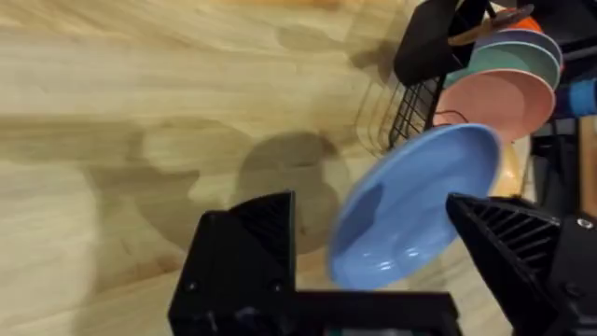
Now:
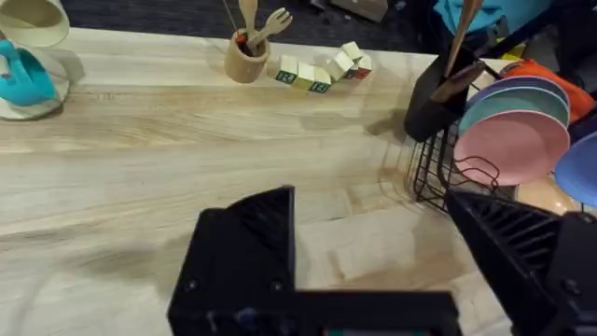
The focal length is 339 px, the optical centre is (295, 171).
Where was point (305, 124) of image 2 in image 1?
[283, 39]
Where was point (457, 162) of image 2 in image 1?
[435, 114]
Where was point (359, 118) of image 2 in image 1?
[345, 43]
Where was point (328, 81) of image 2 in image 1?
out of view
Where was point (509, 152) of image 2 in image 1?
[488, 112]
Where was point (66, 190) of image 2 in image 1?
out of view
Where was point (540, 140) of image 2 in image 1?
[522, 105]
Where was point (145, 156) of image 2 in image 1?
[47, 47]
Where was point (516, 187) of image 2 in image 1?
hidden
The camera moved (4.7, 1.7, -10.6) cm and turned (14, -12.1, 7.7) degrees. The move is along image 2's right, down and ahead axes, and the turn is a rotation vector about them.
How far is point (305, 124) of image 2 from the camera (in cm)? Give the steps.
Same point in image 1: (283, 39)
Lens distortion: small
Without the rotation = (283, 39) rotated by (-14, 12.1, -7.7) degrees = (342, 125)
Disparity in x = 342 − 305 = 37 px
Pixels from centre = 342 − 295 = 47 px
Depth = (focal length × move right − pixels from centre × move ahead) / disparity = (339 × 4.7 − 47 × (-10.6)) / 37 = (1593.3 − (-498.2)) / 37 = 2091.5 / 37 = 56.5 cm
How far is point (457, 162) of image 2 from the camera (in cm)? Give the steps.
Same point in image 1: (435, 114)
Lens distortion: small
Without the rotation = (435, 114) rotated by (-14, 12.1, -7.7) degrees = (520, 171)
Disparity in x = 520 − 457 = 63 px
Pixels from centre = 520 − 295 = 225 px
Depth = (focal length × move right − pixels from centre × move ahead) / disparity = (339 × 4.7 − 225 × (-10.6)) / 63 = (1593.3 − (-2385)) / 63 = 3978.3 / 63 = 63.1 cm
